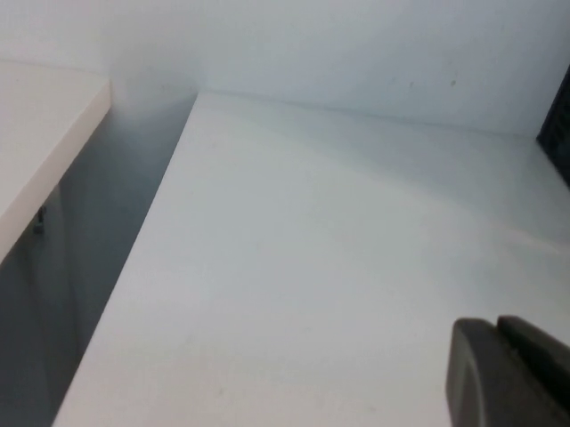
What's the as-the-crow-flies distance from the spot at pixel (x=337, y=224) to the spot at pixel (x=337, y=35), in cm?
22.4 centimeters
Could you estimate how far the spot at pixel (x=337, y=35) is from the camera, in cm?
55.6 centimeters
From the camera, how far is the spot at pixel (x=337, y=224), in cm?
44.5 centimeters
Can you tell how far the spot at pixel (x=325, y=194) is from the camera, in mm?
481 millimeters
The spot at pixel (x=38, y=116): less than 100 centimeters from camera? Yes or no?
yes
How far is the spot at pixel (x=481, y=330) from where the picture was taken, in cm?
10.3 centimeters
